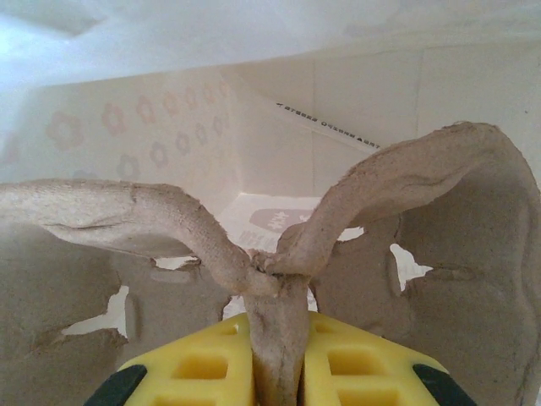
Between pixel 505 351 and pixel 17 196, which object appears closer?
pixel 17 196

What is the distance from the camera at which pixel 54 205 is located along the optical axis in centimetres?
7.8

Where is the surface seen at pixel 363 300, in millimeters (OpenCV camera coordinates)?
(32, 32, 113)

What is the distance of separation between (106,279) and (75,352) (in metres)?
0.03

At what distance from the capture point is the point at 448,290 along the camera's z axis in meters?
0.12

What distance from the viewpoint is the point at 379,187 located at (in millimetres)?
75

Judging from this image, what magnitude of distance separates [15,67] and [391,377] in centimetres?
20.4

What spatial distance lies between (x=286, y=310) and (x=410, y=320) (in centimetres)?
7.5

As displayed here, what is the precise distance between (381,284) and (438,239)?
0.03m

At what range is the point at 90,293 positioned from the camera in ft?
0.40

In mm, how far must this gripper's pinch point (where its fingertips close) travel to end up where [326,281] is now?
20

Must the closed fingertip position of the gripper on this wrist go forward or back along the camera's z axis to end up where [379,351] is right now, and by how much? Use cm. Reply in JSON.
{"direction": "back", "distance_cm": 2.6}

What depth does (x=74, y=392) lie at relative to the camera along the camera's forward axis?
0.13 meters

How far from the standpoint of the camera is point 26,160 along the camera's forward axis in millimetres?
166

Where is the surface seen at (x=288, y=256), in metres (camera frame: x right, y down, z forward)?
(0.004, 0.010, 0.069)

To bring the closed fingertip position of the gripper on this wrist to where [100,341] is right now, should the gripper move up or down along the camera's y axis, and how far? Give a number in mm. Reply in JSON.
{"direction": "down", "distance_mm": 21}

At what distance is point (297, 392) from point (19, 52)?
0.19 m

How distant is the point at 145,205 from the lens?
0.234 ft

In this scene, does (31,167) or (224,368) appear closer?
(224,368)

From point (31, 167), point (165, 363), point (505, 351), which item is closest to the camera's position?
point (165, 363)

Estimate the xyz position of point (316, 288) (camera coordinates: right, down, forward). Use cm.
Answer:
(1.4, 2.4, 9.8)

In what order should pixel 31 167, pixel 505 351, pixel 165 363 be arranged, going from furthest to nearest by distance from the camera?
1. pixel 31 167
2. pixel 505 351
3. pixel 165 363

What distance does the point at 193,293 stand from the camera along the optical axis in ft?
0.38

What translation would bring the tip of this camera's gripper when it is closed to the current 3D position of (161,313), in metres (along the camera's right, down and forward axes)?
(-0.042, 0.005, 0.031)

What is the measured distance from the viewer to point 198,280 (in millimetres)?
113

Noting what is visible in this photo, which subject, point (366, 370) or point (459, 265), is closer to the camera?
point (366, 370)

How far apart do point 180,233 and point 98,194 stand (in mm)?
21
